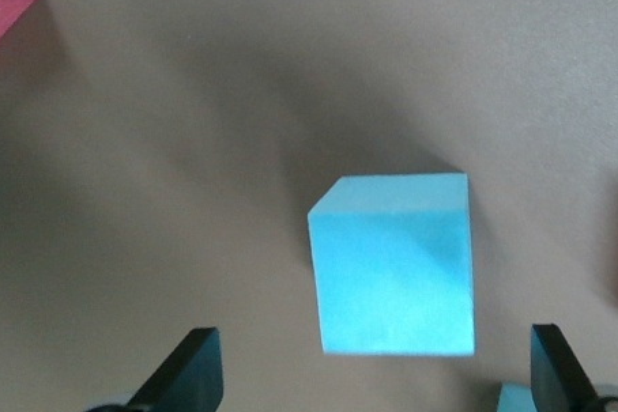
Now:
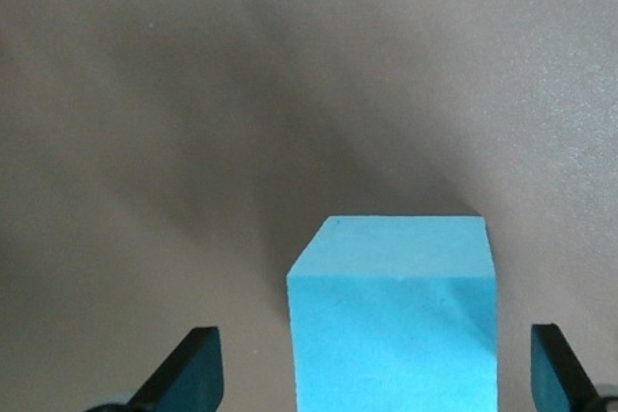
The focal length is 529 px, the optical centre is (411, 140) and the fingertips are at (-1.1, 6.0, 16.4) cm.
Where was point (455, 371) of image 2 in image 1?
[441, 287]
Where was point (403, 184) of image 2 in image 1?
[399, 149]
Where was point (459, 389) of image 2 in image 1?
[444, 300]
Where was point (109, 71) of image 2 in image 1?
[157, 76]
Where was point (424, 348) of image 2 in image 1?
[417, 270]
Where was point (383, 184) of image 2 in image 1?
[382, 150]
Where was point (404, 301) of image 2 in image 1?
[402, 236]
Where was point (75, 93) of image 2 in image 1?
[131, 96]
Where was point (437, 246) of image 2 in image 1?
[425, 194]
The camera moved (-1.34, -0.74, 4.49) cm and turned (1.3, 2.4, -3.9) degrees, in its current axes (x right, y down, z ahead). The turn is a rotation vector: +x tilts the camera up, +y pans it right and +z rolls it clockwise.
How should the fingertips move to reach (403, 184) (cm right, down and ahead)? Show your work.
Match in image 1: (399, 149)
Lens distortion: small
With the camera's turn undone = (399, 149) rotated by (-1.3, -2.4, 3.9) degrees = (376, 159)
Shift in x = 376 - 403 = -27 px
Pixels from centre = 376 - 411 = -35 px
Depth = (focal length * move right - pixels from centre * move ahead) / shift = (529 * (-1.34) - (-35) * 4.49) / (-27) = (-708.86 - (-157.15)) / (-27) = -551.71 / (-27) = 20.4 cm
Right of the camera = (x - centre x) * depth / focal length = (403 - 411) * 20.4 / 529 = -0.3 cm
Down from the camera = (y - centre y) * depth / focal length = (184 - 140) * 20.4 / 529 = 1.7 cm
From the fingertips = (right, down, depth) - fingertips = (-0.3, 1.7, 20.4) - (-1.1, 6.0, 16.4) = (0.8, -4.3, 4.0) cm
Between the fingers? no
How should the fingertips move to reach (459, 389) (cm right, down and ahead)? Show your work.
Match in image 1: (444, 300)
Lens distortion: small
With the camera's turn undone = (444, 300) rotated by (-1.3, -2.4, 3.9) degrees = (411, 314)
Shift in y = 314 - 389 = -75 px
Pixels from centre = 314 - 140 = 174 px
Depth = (focal length * move down - pixels from centre * move ahead) / shift = (529 * (-0.74) - 174 * 4.49) / (-75) = (-391.46 - 781.26) / (-75) = -1172.72 / (-75) = 15.6 cm
Right of the camera = (x - centre x) * depth / focal length = (459 - 411) * 15.6 / 529 = 1.4 cm
Down from the camera = (y - centre y) * depth / focal length = (389 - 140) * 15.6 / 529 = 7.3 cm
From the fingertips = (right, down, depth) - fingertips = (1.4, 7.3, 15.6) - (-1.1, 6.0, 16.4) = (2.5, 1.3, -0.8) cm
Between the fingers? maybe
